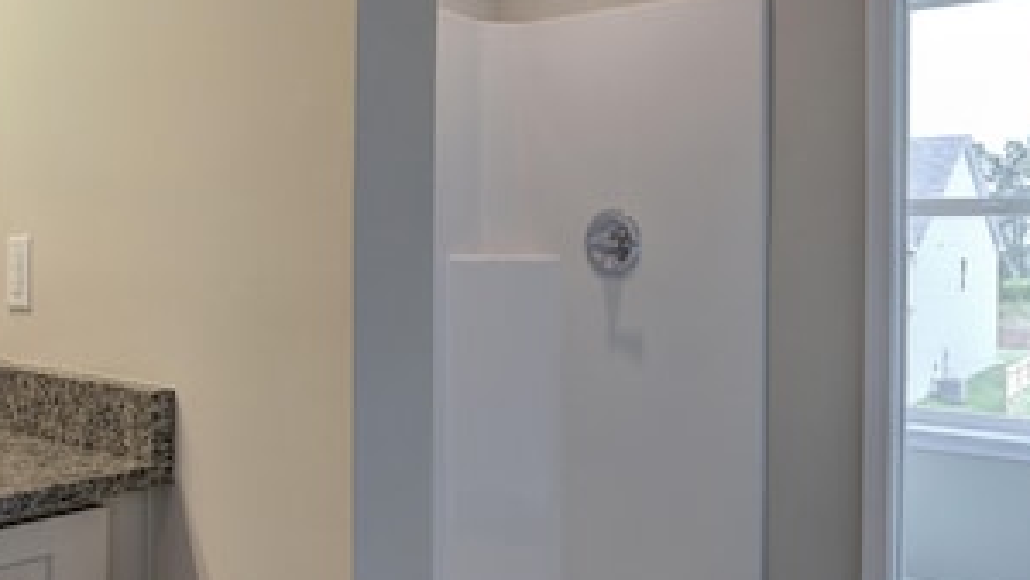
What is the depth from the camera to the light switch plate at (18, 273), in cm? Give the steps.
Edges: (18, 234), (18, 313)
Physical size across the line of sight ~ 12.8 cm
Size in pixels = 313 - 234 = 79 px
Focal length ~ 960 px
Distance from the camera = focal length * physical size / size in pixels = 960 * 12.8 / 79 = 155.5 cm
